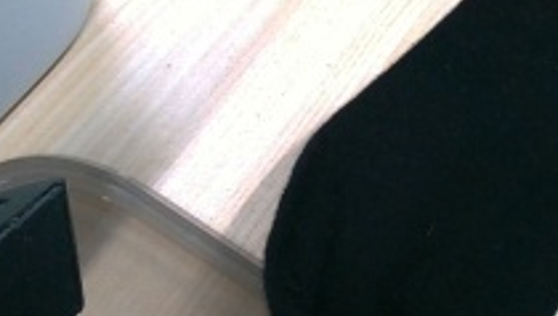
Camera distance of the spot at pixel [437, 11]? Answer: around 19.0 centimeters
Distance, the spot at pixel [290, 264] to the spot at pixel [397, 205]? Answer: around 3.5 centimeters
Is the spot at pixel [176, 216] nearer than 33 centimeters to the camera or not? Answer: yep
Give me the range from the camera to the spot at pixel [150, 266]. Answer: around 14.6 centimeters
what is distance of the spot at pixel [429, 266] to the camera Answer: around 15.3 centimeters
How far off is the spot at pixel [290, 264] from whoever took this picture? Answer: around 15.0 centimeters
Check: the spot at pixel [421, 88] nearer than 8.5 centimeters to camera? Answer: nope
